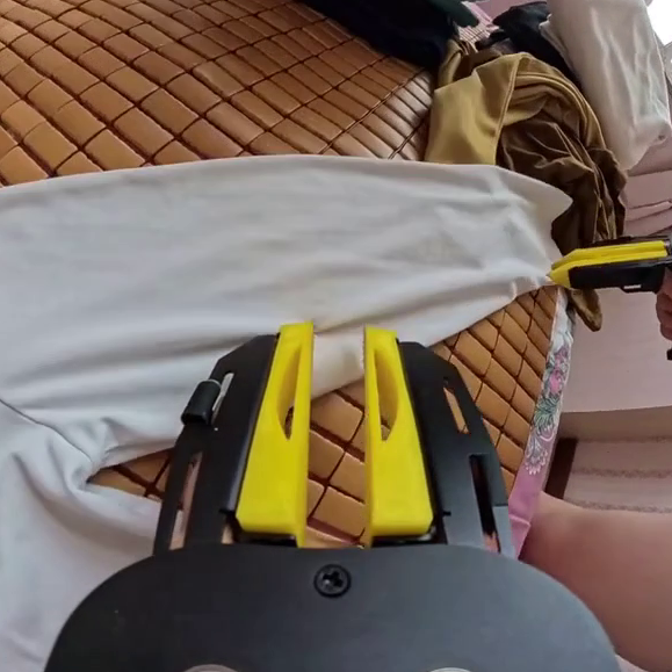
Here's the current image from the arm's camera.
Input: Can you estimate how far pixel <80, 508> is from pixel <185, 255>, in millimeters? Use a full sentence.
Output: The vector from pixel <185, 255> to pixel <80, 508> has a length of 153 mm.
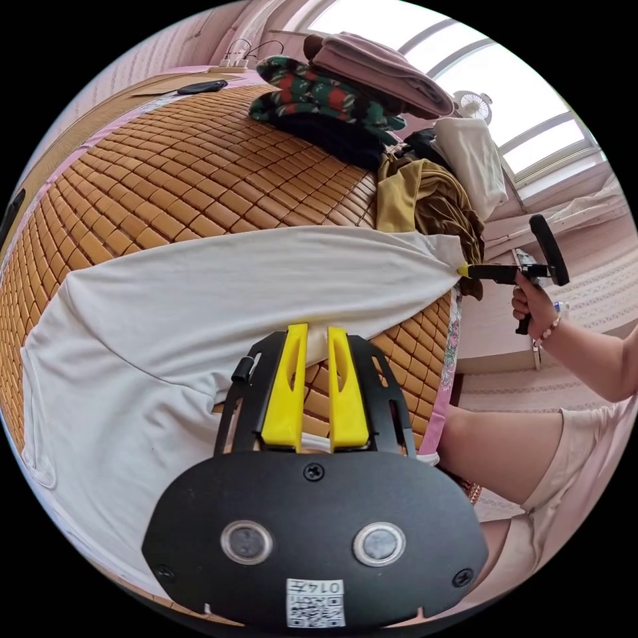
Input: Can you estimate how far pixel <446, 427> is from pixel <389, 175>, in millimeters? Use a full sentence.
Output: The vector from pixel <389, 175> to pixel <446, 427> has a length of 601 mm.
